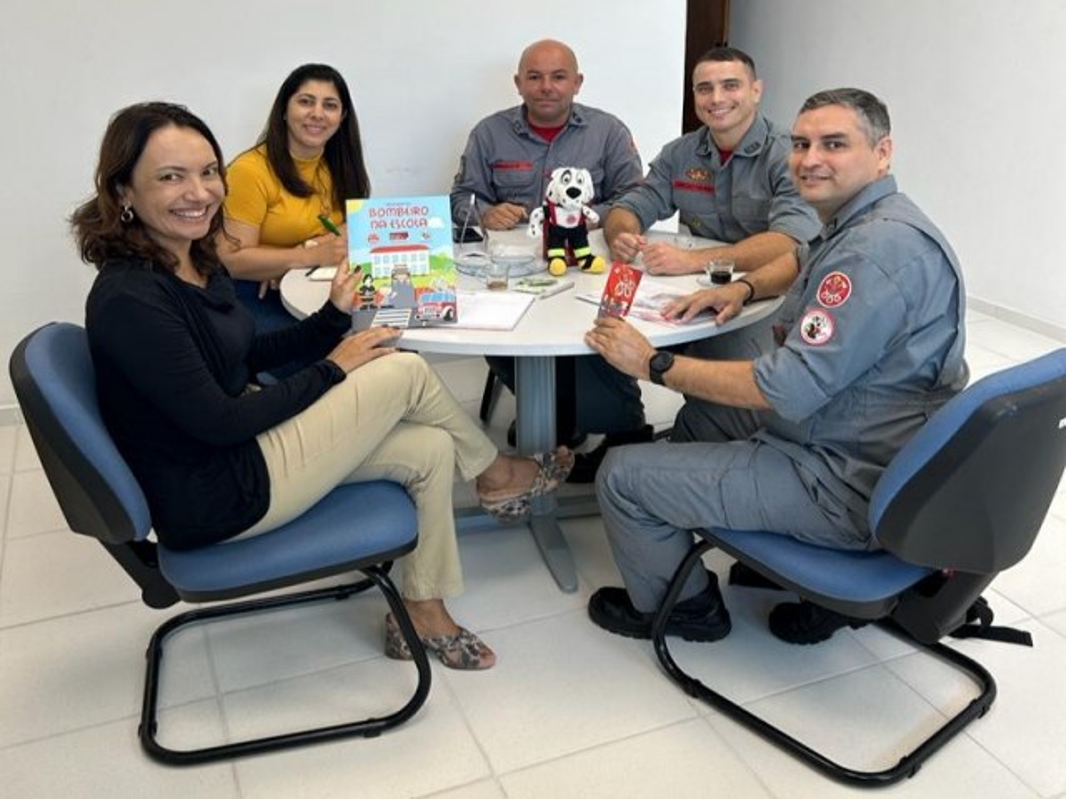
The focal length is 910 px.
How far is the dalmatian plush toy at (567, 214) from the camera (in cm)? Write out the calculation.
Edge pixels: (553, 169), (564, 274)
Physical span ~ 26.5 cm
Span in the image = sqrt((564 - 553)**2 + (274 - 169)**2) = 106 px
Distance from the camera = focal length * physical span / span in the image = 910 * 26.5 / 106 = 227.5 cm
